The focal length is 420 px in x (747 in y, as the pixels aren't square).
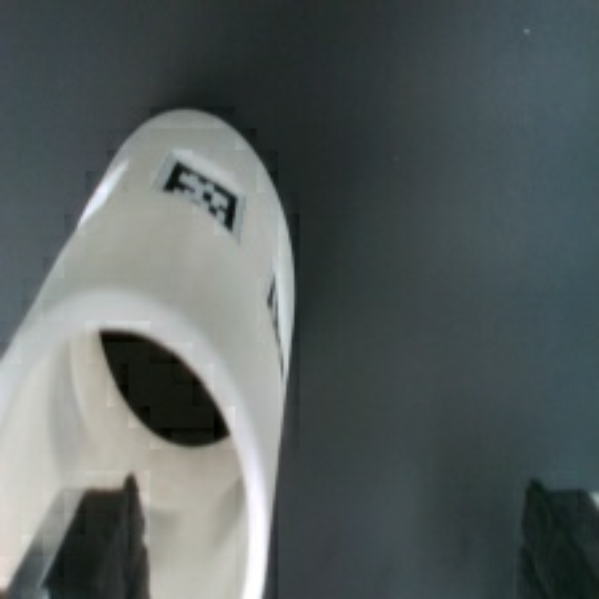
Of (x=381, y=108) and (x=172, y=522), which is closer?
(x=172, y=522)

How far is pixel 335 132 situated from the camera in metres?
0.178

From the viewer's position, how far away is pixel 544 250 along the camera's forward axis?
0.196 meters

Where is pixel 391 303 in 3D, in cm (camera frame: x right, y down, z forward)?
(4.0, 0.2, 19.2)

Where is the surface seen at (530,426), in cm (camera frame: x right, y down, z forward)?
(11.2, 3.7, 20.9)

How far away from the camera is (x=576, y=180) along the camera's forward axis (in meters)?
0.193

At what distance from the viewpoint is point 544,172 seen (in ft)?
0.625

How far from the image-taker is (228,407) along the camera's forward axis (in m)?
0.086

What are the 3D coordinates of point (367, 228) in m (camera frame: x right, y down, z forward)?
(0.028, -0.016, 0.186)

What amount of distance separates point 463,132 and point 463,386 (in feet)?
0.221

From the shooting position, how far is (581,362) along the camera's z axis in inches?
8.14

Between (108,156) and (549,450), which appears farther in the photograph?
(549,450)

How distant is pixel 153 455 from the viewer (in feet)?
0.577

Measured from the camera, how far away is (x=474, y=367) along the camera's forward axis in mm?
201

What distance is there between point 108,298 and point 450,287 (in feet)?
0.507

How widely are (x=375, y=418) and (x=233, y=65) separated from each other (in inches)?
4.31

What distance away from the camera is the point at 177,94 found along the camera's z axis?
0.170 metres

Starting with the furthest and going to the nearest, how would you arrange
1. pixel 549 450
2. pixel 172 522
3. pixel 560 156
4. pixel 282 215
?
1. pixel 549 450
2. pixel 560 156
3. pixel 282 215
4. pixel 172 522

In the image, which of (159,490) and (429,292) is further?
(429,292)

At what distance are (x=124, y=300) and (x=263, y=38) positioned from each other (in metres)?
0.108

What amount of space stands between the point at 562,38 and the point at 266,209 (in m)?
0.137

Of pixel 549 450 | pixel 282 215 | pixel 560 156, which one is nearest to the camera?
pixel 282 215

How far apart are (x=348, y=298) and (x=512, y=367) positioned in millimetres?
83
